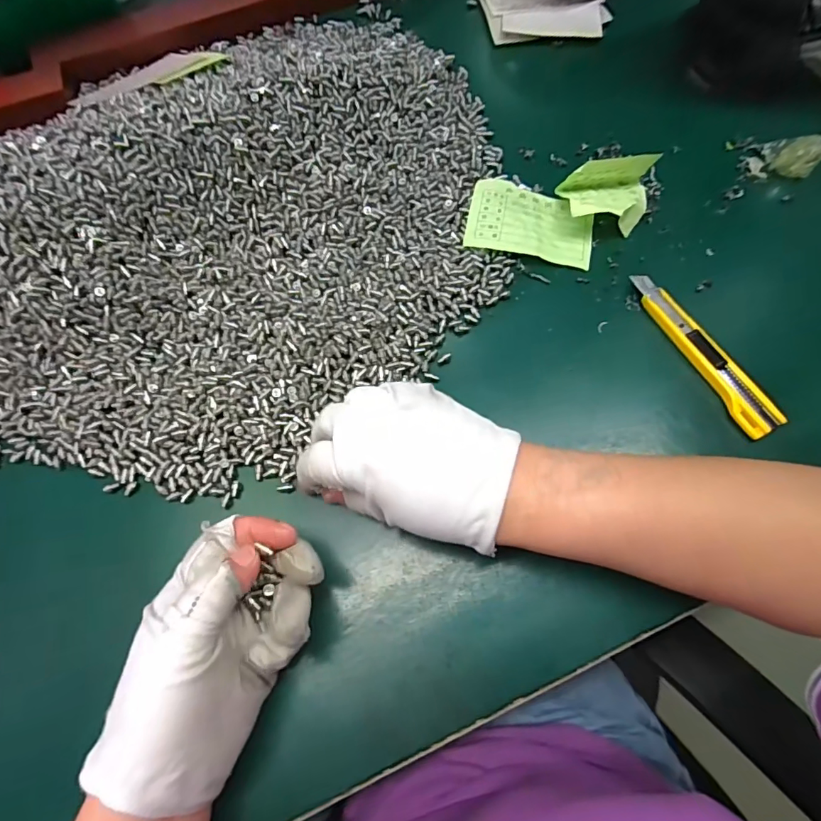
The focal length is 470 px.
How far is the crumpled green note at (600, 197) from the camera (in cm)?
34.4
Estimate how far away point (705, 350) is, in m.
0.300
